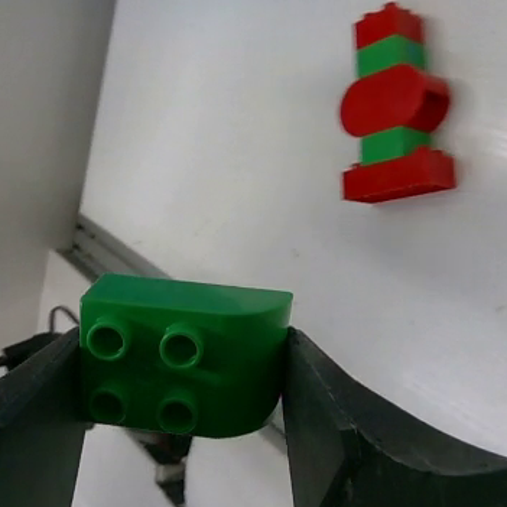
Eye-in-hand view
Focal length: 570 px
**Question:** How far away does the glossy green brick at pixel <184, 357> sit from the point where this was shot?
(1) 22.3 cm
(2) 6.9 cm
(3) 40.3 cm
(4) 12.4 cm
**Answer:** (4) 12.4 cm

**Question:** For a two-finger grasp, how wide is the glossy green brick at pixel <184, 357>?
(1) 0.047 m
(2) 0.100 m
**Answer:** (1) 0.047 m

